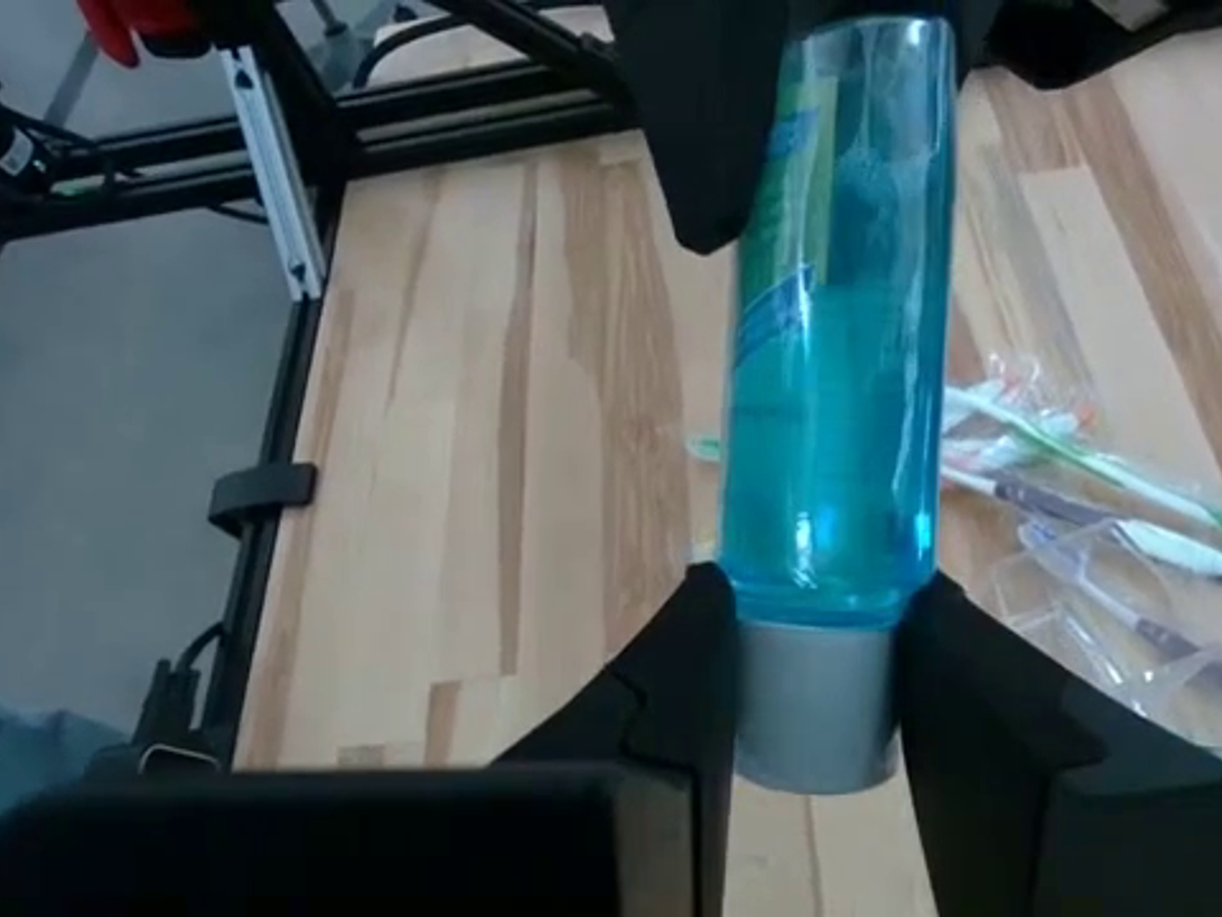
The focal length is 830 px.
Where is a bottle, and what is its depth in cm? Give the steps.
Pixel: (833, 396)
Opposite edges: (726, 396), (940, 408)
Size in pixels = √((940 − 726)² + (408 − 396)²) = 214 px
True size ≈ 2.5 cm
Distance from the camera = focal length × true size ÷ size in pixels = 830 × 2.5 ÷ 214 = 9.7 cm
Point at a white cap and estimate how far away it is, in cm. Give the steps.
Pixel: (818, 671)
Opposite edges: (814, 793), (818, 628)
Size in pixels = √((818 − 814)² + (793 − 628)²) = 165 px
True size ≈ 1.9 cm
Distance from the camera = focal length × true size ÷ size in pixels = 830 × 1.9 ÷ 165 = 9.6 cm
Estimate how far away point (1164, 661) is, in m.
0.363
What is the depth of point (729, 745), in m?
0.084
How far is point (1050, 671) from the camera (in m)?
0.075
